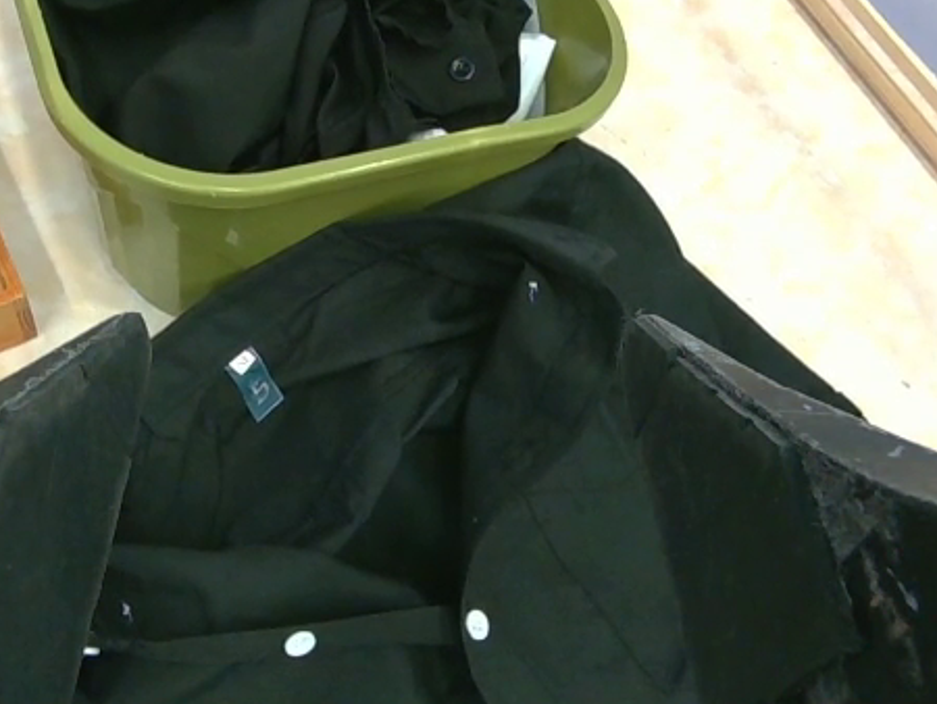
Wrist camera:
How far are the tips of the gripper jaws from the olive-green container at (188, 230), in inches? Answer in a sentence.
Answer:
The olive-green container at (188, 230) is 8.2 inches away.
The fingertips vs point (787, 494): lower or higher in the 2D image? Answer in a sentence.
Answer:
The fingertips are higher in the 2D image.
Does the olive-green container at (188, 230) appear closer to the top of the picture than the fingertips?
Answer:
Yes.
